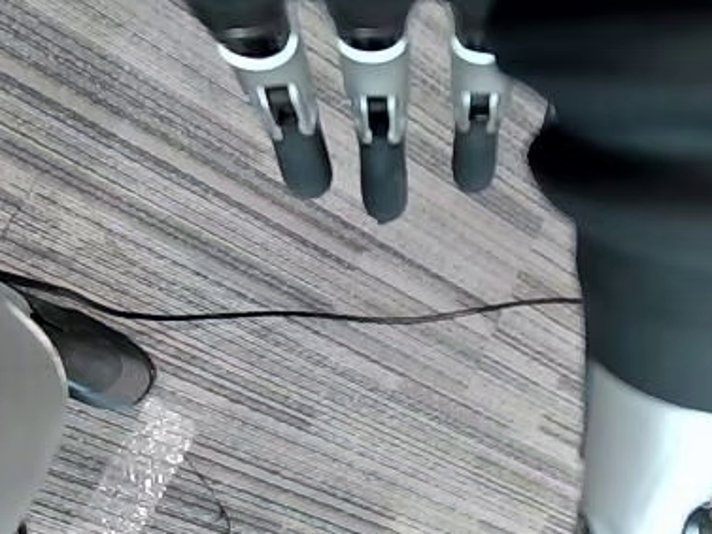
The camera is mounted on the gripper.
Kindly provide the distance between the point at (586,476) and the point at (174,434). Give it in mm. 560 mm
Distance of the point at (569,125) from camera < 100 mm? yes
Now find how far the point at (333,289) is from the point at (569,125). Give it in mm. 564 mm
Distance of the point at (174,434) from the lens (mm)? 588 mm
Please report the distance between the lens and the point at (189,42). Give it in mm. 596 mm
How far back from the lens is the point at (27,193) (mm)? 564 mm
